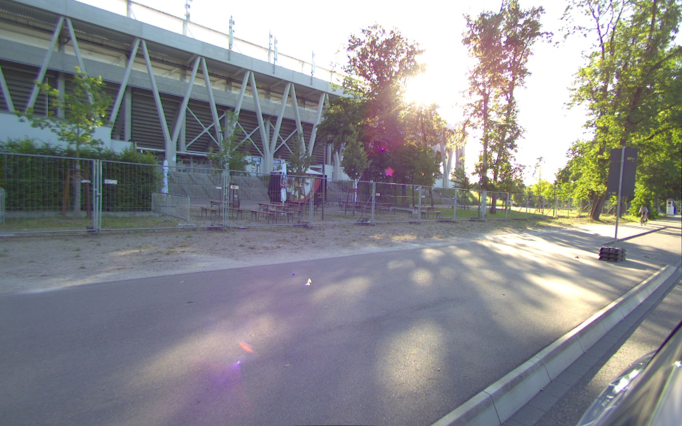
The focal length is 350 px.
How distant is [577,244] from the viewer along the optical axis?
12.6m

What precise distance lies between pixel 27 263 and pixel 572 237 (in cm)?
1773

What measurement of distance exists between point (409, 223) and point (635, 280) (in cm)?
1127

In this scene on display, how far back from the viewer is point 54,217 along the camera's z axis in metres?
12.3

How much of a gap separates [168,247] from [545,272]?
7914 mm

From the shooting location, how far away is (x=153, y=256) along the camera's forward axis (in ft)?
22.9

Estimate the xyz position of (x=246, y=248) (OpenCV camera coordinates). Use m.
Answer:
(-2.14, 0.91, 8.40)

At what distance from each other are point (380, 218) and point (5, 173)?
16.4 metres

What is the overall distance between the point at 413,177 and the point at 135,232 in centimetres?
3102

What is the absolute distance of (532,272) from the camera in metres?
7.02

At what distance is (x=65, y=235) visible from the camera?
9.10 metres

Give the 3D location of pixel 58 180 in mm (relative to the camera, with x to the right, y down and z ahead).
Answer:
(-11020, -1076, 13976)

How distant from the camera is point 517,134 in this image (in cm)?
3047

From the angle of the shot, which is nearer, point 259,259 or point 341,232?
point 259,259

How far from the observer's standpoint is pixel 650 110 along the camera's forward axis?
85.3ft

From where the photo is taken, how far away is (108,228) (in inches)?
420

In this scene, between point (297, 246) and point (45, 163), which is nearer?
point (297, 246)

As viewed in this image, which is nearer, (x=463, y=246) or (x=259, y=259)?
(x=259, y=259)

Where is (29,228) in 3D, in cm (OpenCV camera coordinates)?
(-889, 53, 1021)

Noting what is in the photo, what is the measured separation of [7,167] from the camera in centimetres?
1363

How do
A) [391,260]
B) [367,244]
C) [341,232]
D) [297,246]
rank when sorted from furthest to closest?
1. [341,232]
2. [367,244]
3. [297,246]
4. [391,260]

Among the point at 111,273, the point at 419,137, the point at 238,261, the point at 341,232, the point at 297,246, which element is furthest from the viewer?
the point at 419,137

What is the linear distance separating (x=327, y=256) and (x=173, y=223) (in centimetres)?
723
